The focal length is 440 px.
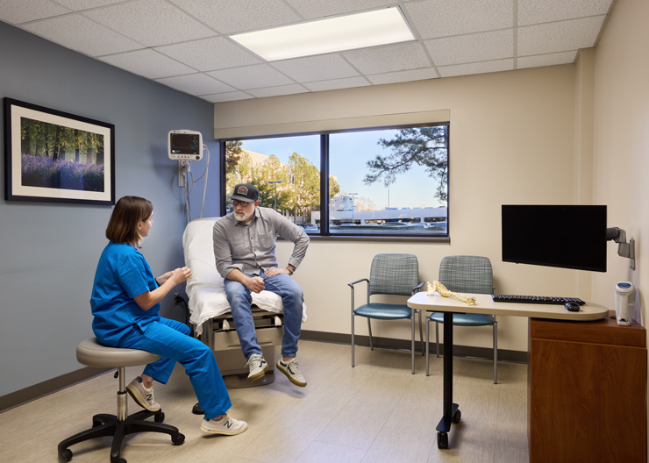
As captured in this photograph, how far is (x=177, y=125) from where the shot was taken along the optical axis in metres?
4.32

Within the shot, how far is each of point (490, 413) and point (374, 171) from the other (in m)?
2.39

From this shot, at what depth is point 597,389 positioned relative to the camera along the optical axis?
1.99 metres

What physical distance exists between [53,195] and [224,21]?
169 cm

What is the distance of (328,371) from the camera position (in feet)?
11.7

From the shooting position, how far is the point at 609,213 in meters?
2.77

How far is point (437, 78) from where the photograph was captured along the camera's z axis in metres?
3.93

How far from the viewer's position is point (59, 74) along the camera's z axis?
10.4ft

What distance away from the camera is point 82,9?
2.61m

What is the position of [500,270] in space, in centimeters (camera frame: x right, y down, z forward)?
(150, 33, 379)

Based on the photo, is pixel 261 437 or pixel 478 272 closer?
pixel 261 437

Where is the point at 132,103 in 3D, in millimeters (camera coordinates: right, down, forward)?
(-1647, -1097, 3807)

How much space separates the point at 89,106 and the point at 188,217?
4.47ft

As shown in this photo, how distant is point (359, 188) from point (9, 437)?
3.27 m

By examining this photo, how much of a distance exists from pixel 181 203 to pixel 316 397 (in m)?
2.37

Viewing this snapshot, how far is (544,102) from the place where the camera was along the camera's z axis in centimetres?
363

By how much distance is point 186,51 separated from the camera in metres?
3.26

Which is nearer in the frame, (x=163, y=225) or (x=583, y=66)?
(x=583, y=66)

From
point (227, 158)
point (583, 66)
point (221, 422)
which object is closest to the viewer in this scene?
point (221, 422)

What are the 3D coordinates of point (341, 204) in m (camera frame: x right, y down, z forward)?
(0.17, -0.27, 4.48)

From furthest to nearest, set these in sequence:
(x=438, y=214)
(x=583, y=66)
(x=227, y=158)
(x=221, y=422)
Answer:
1. (x=227, y=158)
2. (x=438, y=214)
3. (x=583, y=66)
4. (x=221, y=422)

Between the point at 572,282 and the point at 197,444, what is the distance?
304 cm

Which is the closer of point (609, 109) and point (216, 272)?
point (609, 109)
